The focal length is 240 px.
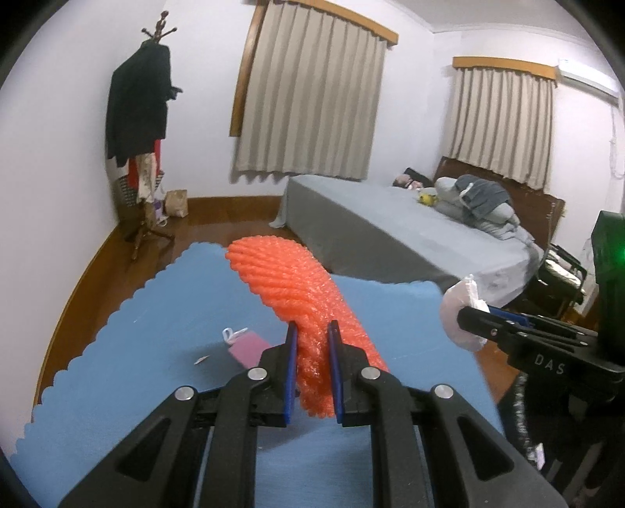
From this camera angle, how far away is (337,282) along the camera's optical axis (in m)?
0.46

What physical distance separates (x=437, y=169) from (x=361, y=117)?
47.19 inches

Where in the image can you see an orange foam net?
[301,289]

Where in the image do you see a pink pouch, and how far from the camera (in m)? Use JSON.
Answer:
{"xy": [246, 348], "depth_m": 0.263}

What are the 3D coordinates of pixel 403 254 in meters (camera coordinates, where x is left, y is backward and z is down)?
(-0.382, -0.938, -0.048)

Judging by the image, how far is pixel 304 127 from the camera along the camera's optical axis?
2.08 m

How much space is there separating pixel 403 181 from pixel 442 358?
9.765 feet

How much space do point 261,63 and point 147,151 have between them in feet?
4.63

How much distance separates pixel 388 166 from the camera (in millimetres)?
2755

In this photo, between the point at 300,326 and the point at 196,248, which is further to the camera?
the point at 196,248

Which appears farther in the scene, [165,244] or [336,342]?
[165,244]

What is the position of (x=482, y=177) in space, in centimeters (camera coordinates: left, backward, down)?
(-189.8, -201.4, -98.1)

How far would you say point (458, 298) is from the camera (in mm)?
160

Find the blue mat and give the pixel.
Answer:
(117, 371)

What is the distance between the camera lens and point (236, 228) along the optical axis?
1930 millimetres

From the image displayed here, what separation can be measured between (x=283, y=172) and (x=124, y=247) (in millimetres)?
1642

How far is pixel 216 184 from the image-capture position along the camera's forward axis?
2.11m

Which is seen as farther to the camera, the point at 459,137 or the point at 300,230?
the point at 459,137

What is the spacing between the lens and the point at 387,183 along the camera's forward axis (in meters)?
2.90

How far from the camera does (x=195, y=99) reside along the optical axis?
1571 mm
